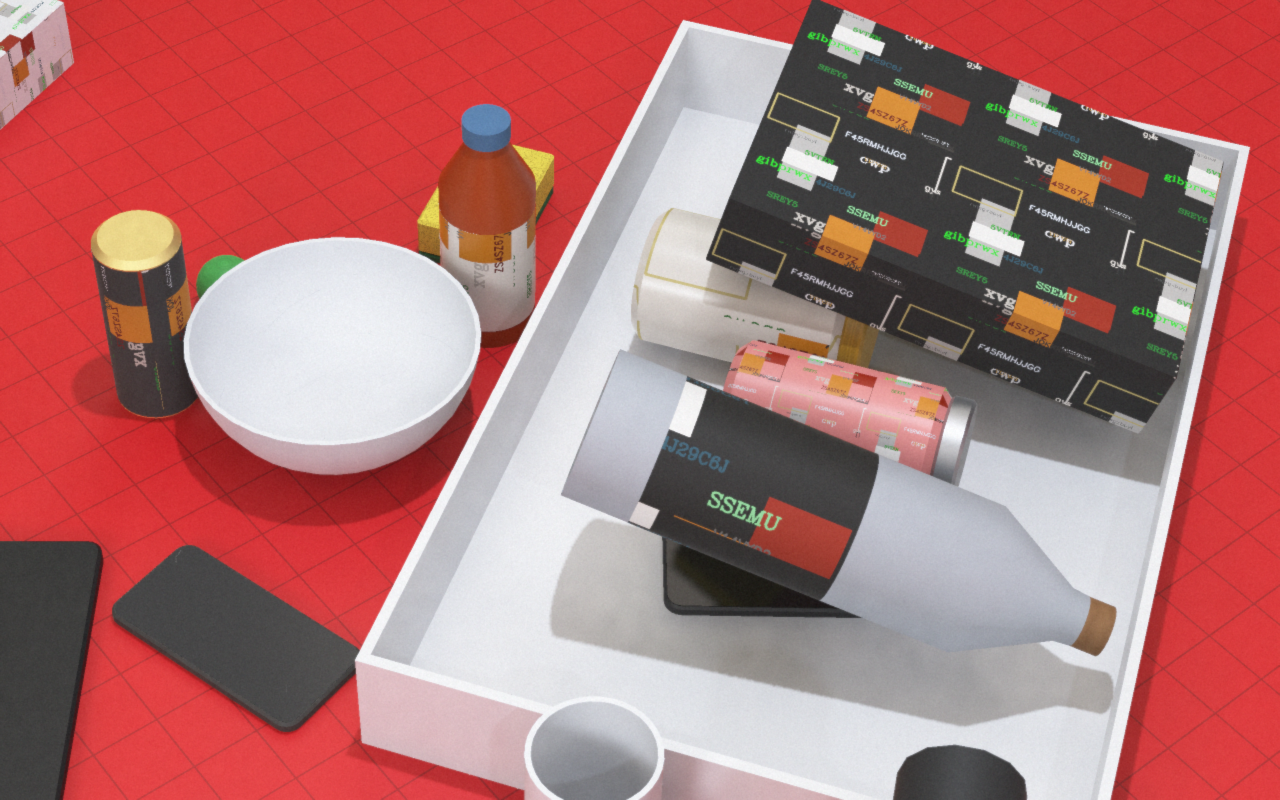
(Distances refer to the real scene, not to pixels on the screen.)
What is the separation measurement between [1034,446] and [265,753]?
0.52m

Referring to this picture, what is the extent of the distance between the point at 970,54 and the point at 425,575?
67.5 cm

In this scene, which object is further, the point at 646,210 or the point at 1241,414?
the point at 646,210

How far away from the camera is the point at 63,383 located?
148.4 cm

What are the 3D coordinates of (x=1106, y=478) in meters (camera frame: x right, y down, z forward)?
(0.291, 0.049, 1.457)

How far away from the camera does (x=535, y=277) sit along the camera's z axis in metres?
1.57

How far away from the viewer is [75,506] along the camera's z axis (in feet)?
4.64

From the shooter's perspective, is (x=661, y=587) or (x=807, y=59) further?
(x=807, y=59)

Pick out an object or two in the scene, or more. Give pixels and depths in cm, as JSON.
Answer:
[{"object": "bowl", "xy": [333, 353], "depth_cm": 150.1}]

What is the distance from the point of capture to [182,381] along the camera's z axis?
1.45 meters

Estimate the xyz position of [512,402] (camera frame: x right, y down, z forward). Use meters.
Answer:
(-0.077, 0.002, 1.417)

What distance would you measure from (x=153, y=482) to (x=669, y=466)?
1.177 feet

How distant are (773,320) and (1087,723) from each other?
31.5cm

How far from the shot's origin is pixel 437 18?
1.76 metres

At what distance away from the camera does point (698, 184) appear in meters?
1.64

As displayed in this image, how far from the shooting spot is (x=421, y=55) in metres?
1.73

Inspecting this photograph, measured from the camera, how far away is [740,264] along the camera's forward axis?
1422mm

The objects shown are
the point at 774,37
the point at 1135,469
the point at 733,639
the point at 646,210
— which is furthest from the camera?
the point at 774,37
